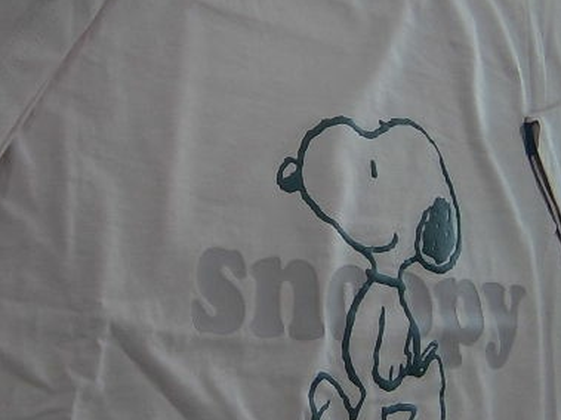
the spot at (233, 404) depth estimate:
0.284 m.
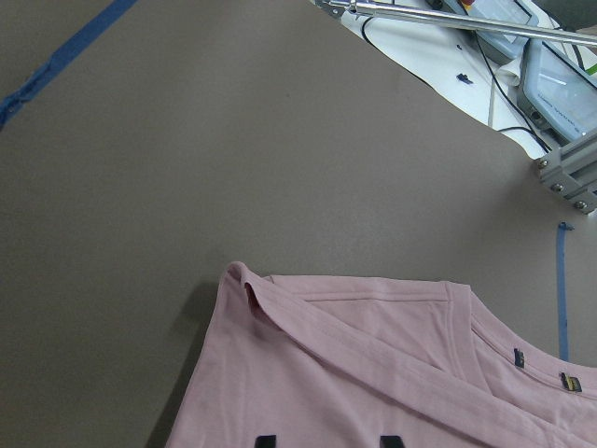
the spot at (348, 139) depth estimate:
0.325 m.
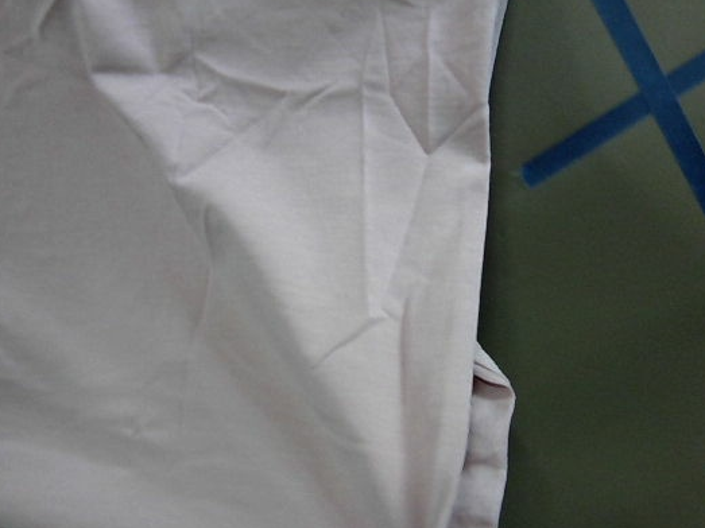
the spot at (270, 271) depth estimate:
0.249 m.
